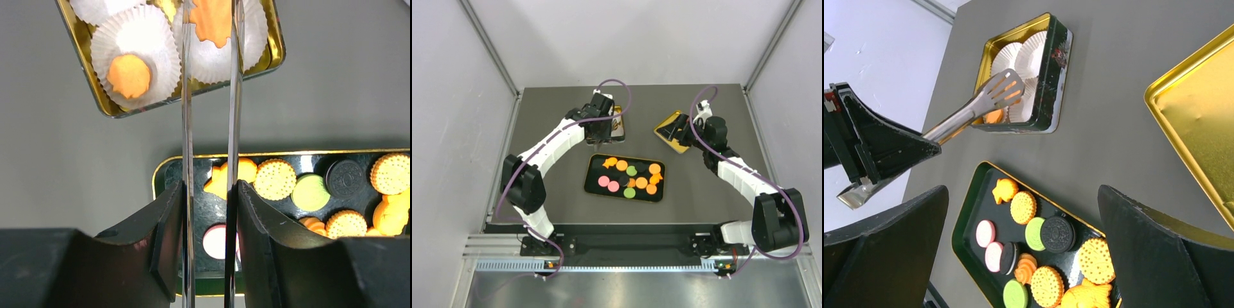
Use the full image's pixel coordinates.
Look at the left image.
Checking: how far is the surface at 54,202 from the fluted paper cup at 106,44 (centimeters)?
About 19.8 centimeters apart.

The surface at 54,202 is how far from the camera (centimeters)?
Approximately 30.1 centimeters.

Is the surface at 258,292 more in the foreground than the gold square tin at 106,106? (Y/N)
Y

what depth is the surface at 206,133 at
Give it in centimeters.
28.1 centimeters from the camera.

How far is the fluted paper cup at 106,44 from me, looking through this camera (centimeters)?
The fluted paper cup at 106,44 sits about 23.0 centimeters away.

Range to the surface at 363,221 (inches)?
Depth: 11.6 inches.

